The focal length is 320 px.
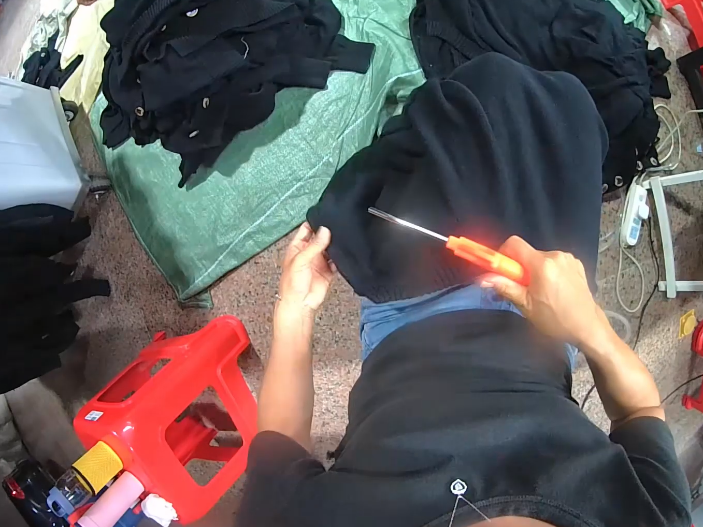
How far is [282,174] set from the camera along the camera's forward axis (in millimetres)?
769

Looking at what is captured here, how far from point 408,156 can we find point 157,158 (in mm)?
802

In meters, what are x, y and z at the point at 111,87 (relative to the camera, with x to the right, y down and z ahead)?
(-0.631, -0.442, 0.548)

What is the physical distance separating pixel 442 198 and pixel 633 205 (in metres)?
0.682

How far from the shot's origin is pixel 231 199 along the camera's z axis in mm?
797

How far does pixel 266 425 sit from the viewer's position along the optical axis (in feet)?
1.199

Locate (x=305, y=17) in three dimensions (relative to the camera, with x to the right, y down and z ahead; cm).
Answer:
(-12.6, -61.3, 61.9)

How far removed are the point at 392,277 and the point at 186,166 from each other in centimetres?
66.9

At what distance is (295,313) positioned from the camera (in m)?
0.424

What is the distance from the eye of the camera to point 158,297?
89.5 cm

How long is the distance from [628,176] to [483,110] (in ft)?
2.010

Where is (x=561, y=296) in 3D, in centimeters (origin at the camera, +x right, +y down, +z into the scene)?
(18.9, 3.1, 24.2)

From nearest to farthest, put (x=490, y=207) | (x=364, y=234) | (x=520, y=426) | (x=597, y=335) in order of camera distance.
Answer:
(x=520, y=426) → (x=597, y=335) → (x=490, y=207) → (x=364, y=234)

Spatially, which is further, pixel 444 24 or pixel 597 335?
pixel 444 24

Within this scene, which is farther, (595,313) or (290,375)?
(290,375)

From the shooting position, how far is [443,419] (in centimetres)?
22.6

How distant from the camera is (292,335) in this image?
41.7 cm

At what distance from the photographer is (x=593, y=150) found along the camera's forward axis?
0.301m

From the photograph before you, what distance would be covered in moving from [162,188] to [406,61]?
0.759 m

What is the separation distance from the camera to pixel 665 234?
547mm

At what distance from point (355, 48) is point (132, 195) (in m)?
0.802

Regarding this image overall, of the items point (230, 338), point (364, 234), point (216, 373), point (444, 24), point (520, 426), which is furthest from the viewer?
point (230, 338)

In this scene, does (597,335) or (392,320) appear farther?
(392,320)
